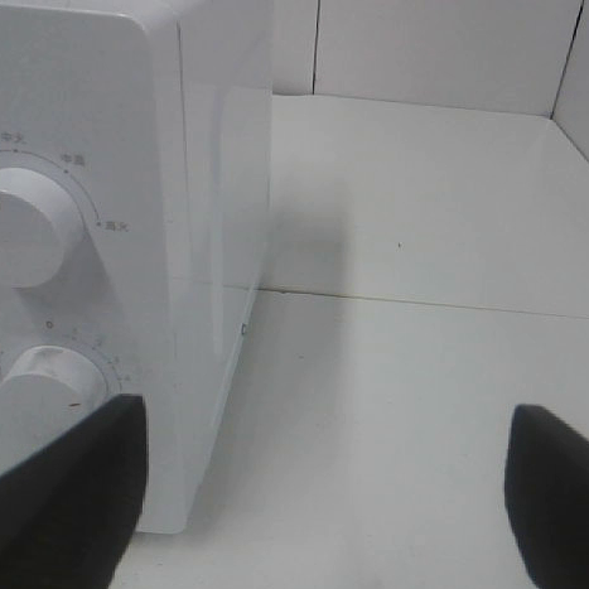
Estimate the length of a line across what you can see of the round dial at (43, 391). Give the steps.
Physical size ~ 3.8 cm
Edges: (6, 419), (89, 359)
Size in pixels = sqrt((89 - 6)**2 + (419 - 359)**2) = 102 px
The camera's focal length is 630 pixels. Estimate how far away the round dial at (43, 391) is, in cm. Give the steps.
Depth = focal length * physical size / size in pixels = 630 * 3.8 / 102 = 23.5 cm
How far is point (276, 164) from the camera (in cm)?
76.3
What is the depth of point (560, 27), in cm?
95.1
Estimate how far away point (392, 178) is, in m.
0.758
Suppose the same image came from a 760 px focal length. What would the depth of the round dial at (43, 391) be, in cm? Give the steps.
Depth = focal length * physical size / size in pixels = 760 * 3.8 / 102 = 28.3 cm
